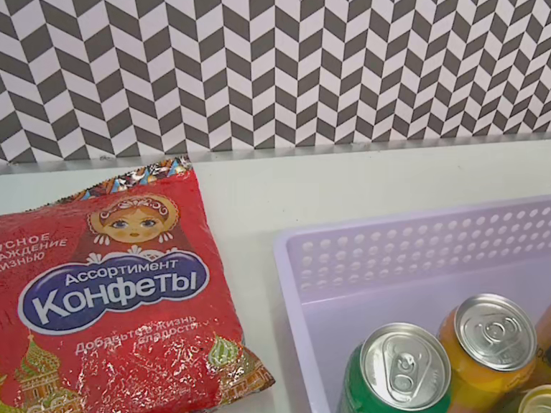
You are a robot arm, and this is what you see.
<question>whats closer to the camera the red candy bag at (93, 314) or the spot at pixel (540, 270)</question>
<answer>red candy bag at (93, 314)</answer>
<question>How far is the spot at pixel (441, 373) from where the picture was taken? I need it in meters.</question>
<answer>0.272</answer>
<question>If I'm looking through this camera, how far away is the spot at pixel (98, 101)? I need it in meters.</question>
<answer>0.537</answer>
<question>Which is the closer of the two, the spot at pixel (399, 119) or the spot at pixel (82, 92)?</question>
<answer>spot at pixel (82, 92)</answer>
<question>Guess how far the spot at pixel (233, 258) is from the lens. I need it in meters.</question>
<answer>0.475</answer>
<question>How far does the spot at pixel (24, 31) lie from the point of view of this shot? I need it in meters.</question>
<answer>0.489</answer>
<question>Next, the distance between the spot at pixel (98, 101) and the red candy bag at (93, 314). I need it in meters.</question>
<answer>0.247</answer>
